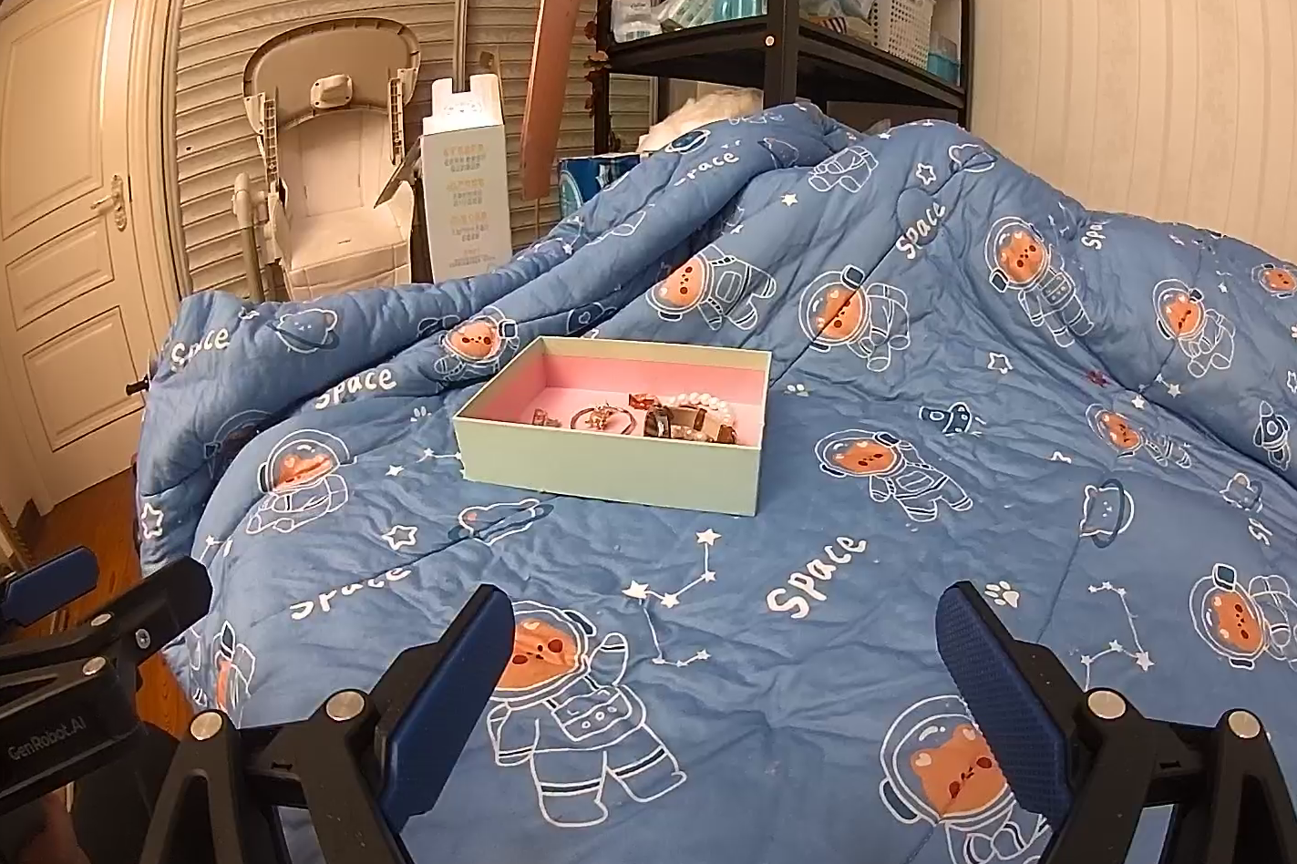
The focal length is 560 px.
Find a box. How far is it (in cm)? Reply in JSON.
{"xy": [559, 374], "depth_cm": 47.8}
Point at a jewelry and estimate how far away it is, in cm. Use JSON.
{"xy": [599, 415], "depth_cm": 44.3}
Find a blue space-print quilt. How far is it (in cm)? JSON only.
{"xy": [725, 797], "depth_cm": 17.6}
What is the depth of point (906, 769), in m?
0.189
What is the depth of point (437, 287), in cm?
48.0
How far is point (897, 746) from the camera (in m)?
0.199
